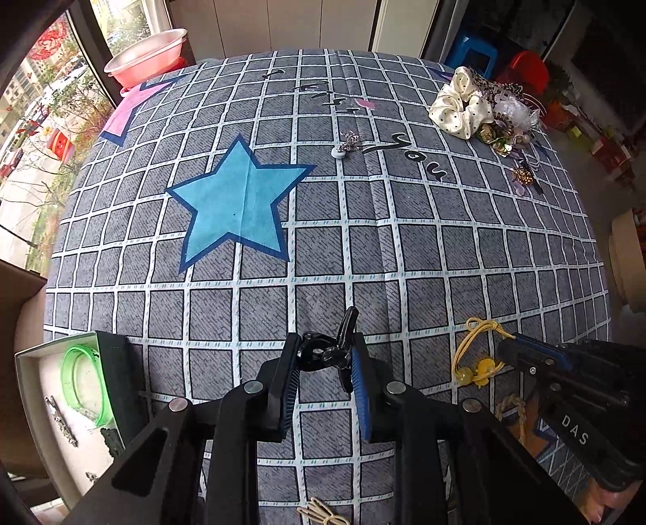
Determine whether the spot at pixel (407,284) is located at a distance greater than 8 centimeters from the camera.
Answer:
yes
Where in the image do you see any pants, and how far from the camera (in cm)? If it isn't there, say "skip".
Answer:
skip
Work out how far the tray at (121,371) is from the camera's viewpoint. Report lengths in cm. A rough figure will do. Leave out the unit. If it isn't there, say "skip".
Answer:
13
